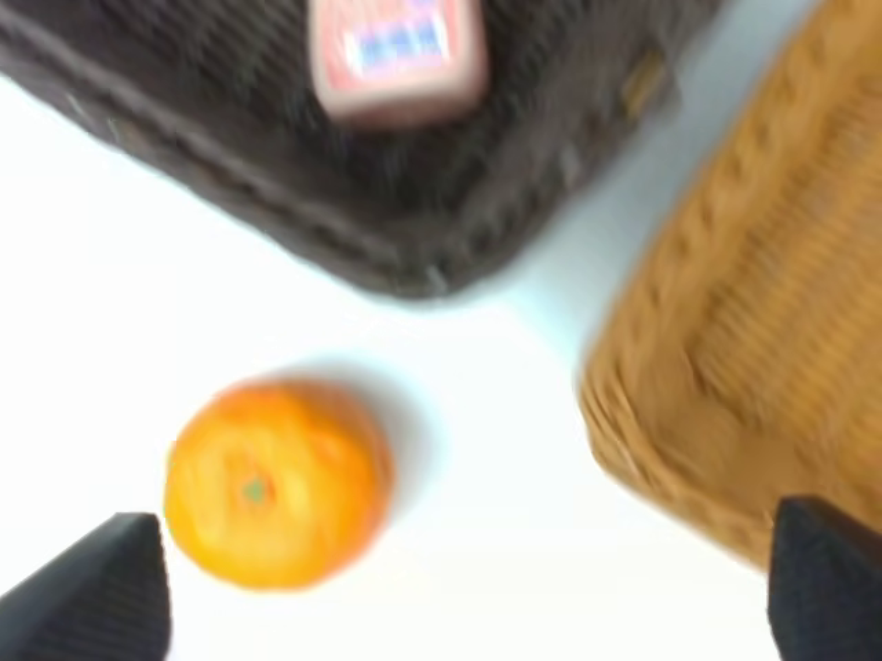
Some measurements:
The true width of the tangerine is 7.0 cm.
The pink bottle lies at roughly 23.9 cm from the camera.
